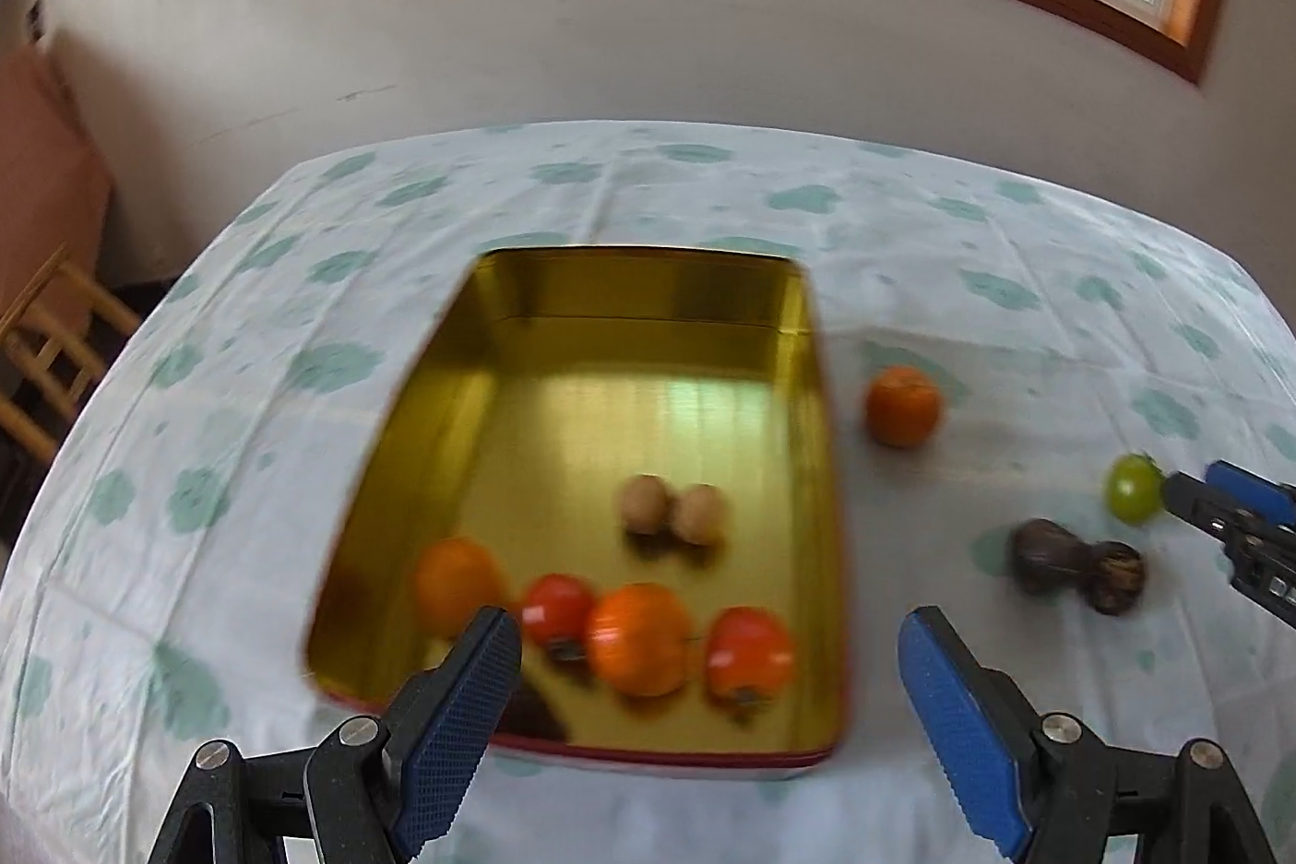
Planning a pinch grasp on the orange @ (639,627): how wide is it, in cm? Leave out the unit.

3

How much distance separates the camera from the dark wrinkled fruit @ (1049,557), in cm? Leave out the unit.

20

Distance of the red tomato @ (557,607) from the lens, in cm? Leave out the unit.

18

